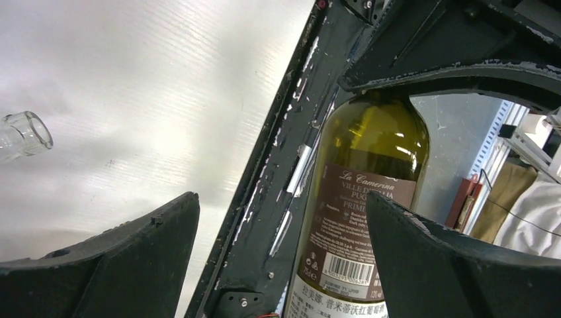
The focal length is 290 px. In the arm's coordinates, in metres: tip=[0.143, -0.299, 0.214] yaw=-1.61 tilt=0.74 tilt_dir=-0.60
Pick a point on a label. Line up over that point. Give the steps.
Label: pixel (337, 264)
Going straight down, the gripper lands at: (203, 133)
Offset right in the picture ≈ 0.034 m
Offset up in the picture ≈ -0.049 m
Picture right, in the arm's axes = (cos(yaw), sin(yaw)) = (cos(-1.61), sin(-1.61)) = (-0.039, -0.999)
Picture up, in the arm's axes = (-sin(yaw), cos(yaw)) = (0.999, -0.039)
Move = offset right · picture right + offset up · picture up = 0.034 · (-0.039, -0.999) + (-0.049) · (0.999, -0.039) = (-0.050, -0.032) m
Target = tip + move = (0.143, -0.299) + (-0.050, -0.032) = (0.093, -0.331) m
Length of the move = √((-0.050)² + (-0.032)²) = 0.059 m
Lined up already (within 0.02 m)? 0.059 ≥ 0.02, so no
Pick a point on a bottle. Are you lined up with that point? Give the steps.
Bottle: pixel (26, 139)
Going straight down, the gripper lands at: (203, 133)
Offset right in the picture ≈ -0.135 m
Offset up in the picture ≈ 0.020 m, after correcting for the viewing angle (in raw pixels, the point is below the landing spot)
Picture right, in the arm's axes = (cos(yaw), sin(yaw)) = (cos(-1.61), sin(-1.61)) = (-0.039, -0.999)
Picture up, in the arm's axes = (-sin(yaw), cos(yaw)) = (0.999, -0.039)
Move = offset right · picture right + offset up · picture up = -0.135 · (-0.039, -0.999) + 0.020 · (0.999, -0.039) = (0.025, 0.134) m
Target = tip + move = (0.143, -0.299) + (0.025, 0.134) = (0.168, -0.165) m
Length of the move = √(0.025² + 0.134²) = 0.136 m
Lined up (within 0.02 m)? 0.136 ≥ 0.02, so no
